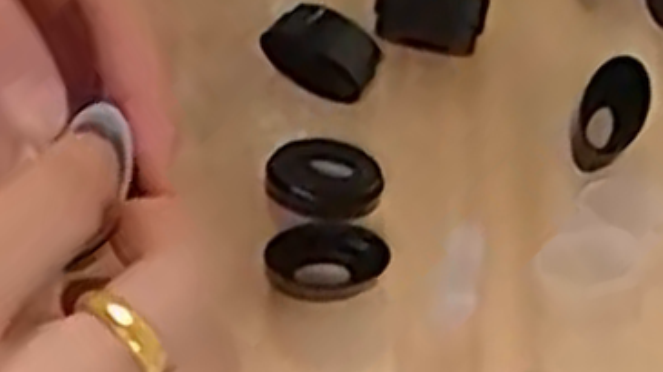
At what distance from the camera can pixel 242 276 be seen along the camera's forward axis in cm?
37.4

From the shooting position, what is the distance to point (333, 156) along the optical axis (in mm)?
378

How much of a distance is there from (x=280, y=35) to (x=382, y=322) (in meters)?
0.091

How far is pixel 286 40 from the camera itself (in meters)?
0.387

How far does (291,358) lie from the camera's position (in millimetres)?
365

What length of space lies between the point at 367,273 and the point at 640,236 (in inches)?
3.28

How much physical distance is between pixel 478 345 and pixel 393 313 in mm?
26

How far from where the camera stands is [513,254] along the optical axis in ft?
1.227

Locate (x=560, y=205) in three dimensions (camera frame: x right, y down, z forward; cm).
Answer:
(6.9, 0.6, 38.8)

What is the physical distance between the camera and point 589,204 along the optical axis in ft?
1.276

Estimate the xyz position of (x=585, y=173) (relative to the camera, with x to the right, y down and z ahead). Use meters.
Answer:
(0.077, -0.004, 0.392)

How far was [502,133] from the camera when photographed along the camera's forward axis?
0.400 m

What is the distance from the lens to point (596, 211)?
387 millimetres

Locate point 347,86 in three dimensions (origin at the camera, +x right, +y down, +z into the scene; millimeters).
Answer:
(5, -30, 389)

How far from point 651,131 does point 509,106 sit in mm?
44

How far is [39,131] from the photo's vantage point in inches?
10.81
